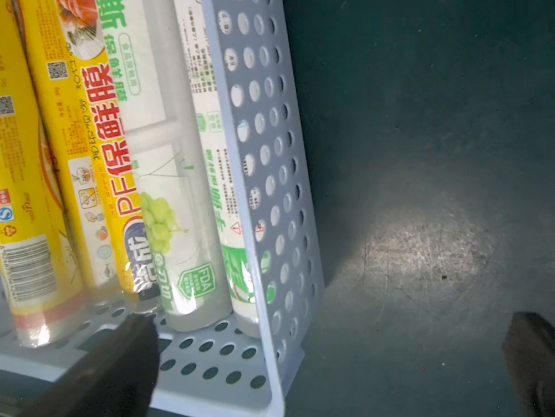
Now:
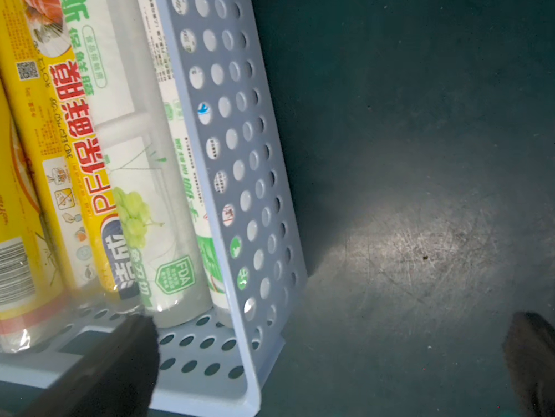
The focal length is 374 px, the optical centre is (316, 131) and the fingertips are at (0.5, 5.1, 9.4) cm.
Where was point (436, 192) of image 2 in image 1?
[459, 214]
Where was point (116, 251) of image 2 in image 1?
[137, 252]
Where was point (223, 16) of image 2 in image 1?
[261, 33]
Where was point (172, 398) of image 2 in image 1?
[193, 404]
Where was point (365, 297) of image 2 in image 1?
[381, 311]
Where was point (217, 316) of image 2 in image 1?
[236, 322]
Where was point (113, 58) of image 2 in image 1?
[148, 66]
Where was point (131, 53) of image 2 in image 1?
[165, 62]
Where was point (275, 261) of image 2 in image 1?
[298, 274]
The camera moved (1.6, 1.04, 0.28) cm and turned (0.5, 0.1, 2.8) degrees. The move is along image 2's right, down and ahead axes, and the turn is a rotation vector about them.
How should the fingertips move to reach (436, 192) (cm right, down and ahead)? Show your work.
In image 1: (459, 214)
Lens distortion: small
Corrected for the turn = (459, 214) rotated by (-0.5, -0.1, -2.8) degrees = (462, 210)
Shift in x = 462 − 436 = 26 px
Pixels from centre = 462 − 316 = 146 px
Depth = (focal length × move right − pixels from centre × move ahead) / shift = (374 × 1.6 − 146 × 0.28) / 26 = (598.4 − 40.88) / 26 = 557.52 / 26 = 21.4 cm
Right of the camera ≈ 6.8 cm
Down from the camera ≈ 3.3 cm
From the fingertips = (right, down, depth) − fingertips = (6.8, 3.3, 21.4) − (0.5, 5.1, 9.4) = (6.3, -1.8, 12.0) cm
Between the fingers? no
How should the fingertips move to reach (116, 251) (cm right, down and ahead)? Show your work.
In image 1: (137, 252)
Lens distortion: small
Corrected for the turn = (137, 252) rotated by (-0.5, -0.1, -2.8) degrees = (142, 264)
Shift in x = 142 − 116 = 26 px
Pixels from centre = 142 − 316 = -174 px
Depth = (focal length × move right − pixels from centre × move ahead) / shift = (374 × 1.6 − (-174) × 0.28) / 26 = (598.4 − (-48.72)) / 26 = 647.12 / 26 = 24.9 cm
Right of the camera ≈ -13.4 cm
Down from the camera ≈ 7.5 cm
From the fingertips = (right, down, depth) − fingertips = (-13.4, 7.5, 24.9) − (0.5, 5.1, 9.4) = (-13.9, 2.4, 15.5) cm
Between the fingers? no
